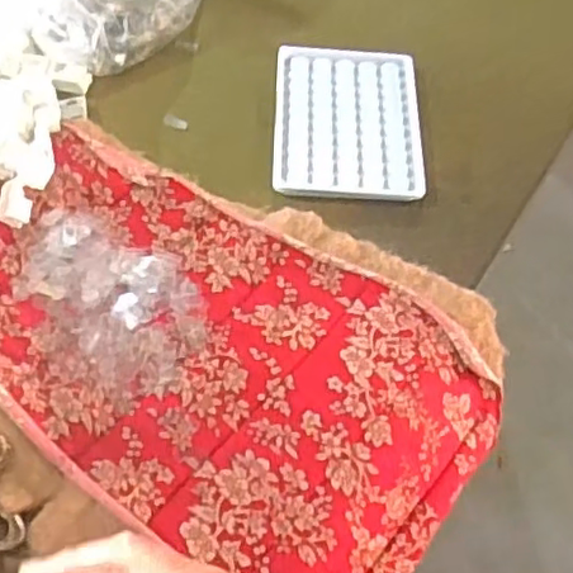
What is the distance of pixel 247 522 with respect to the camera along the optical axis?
363 millimetres

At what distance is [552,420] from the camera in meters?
1.200

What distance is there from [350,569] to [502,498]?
814 mm

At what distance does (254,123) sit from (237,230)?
111 mm

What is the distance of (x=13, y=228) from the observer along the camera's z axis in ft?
1.464

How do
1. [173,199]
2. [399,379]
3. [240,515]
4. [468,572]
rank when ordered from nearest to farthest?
[240,515] < [399,379] < [173,199] < [468,572]

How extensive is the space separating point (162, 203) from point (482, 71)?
261mm

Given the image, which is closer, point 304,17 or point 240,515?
point 240,515

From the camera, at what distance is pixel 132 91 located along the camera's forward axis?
1.749ft

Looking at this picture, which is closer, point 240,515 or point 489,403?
point 240,515

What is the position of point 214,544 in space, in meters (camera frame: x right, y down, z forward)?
(-0.033, 0.119, 0.355)

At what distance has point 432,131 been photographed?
529 mm

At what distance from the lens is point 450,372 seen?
1.380ft

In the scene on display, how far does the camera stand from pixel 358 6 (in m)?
0.608

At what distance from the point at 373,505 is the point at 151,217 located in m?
0.207

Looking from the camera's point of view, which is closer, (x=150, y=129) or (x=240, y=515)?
(x=240, y=515)

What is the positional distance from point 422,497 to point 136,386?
0.523 feet

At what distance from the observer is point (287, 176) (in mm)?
485

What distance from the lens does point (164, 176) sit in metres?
0.471

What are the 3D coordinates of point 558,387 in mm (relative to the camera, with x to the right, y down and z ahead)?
(435, 161, 1245)

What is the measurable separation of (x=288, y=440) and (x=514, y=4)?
1.386ft

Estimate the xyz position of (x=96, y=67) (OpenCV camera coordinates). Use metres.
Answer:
(-0.129, -0.149, 0.523)

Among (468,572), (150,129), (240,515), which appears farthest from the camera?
(468,572)
